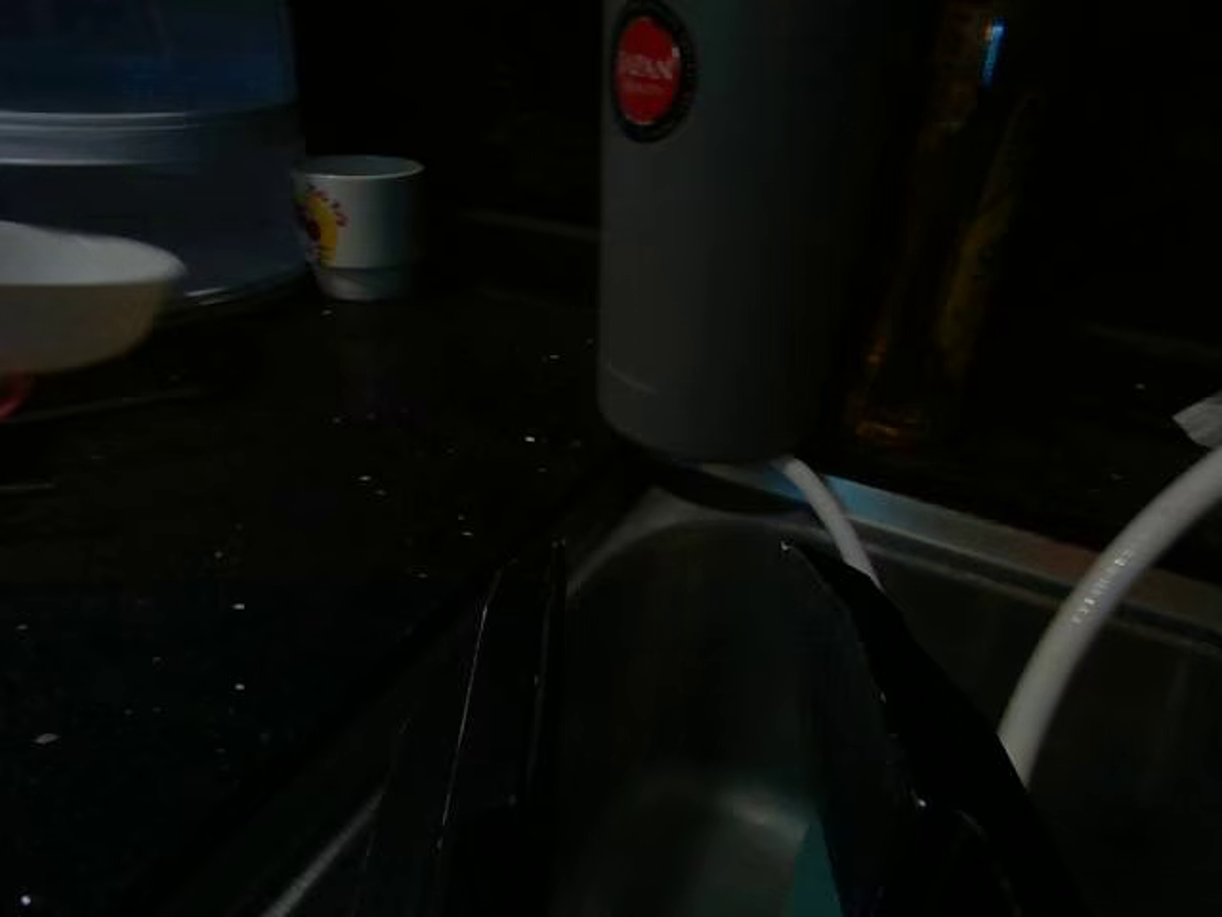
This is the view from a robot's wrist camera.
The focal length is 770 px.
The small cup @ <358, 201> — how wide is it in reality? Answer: 7.2 centimeters
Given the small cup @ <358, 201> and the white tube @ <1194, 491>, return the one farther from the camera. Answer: The small cup
